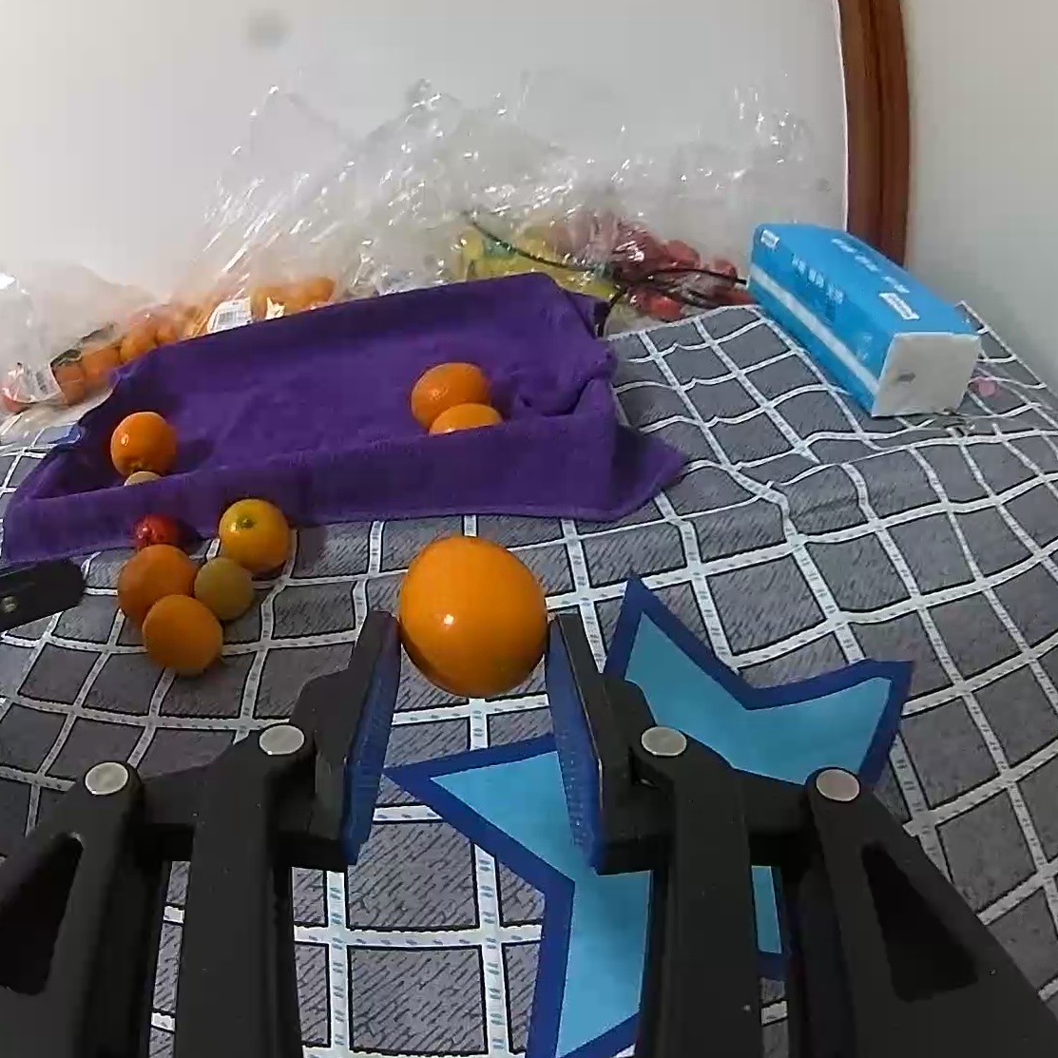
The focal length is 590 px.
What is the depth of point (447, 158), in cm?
42.5
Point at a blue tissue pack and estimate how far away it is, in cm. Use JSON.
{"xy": [880, 334], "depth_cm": 24.2}
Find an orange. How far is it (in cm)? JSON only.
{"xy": [469, 600], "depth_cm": 11.3}
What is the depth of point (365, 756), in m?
0.081
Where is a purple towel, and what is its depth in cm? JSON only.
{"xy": [295, 415], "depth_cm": 36.0}
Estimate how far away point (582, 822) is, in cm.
7.4
